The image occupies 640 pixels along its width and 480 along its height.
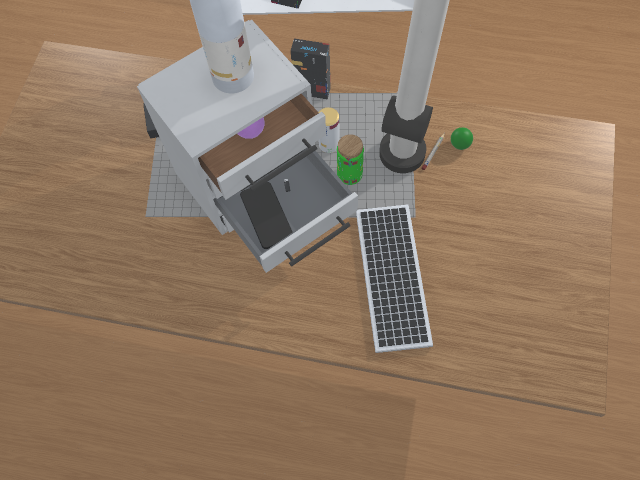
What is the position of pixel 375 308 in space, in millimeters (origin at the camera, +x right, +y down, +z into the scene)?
(127, 157, 1578)

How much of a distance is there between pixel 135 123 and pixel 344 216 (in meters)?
0.658

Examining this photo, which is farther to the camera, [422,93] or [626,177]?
[626,177]

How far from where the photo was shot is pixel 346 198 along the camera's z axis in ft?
4.985

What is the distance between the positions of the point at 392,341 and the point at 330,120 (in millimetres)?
544

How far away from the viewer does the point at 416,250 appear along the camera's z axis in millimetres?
1639

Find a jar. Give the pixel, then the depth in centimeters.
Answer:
[350,159], 161.7 centimeters

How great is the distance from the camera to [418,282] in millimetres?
1604

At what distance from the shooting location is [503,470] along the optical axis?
219.3cm

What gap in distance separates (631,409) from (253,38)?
5.632 feet

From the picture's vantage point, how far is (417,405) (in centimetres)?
228.5

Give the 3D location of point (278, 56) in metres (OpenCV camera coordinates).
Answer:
(-0.087, -0.386, 1.449)

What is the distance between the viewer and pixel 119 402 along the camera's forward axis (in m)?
2.321

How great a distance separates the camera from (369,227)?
5.466ft

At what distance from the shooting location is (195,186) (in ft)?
5.158

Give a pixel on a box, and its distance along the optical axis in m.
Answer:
(313, 65), 1.721 m

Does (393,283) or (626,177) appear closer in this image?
(393,283)

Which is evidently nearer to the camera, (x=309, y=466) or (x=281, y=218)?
(x=281, y=218)

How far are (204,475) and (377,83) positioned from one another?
1643mm
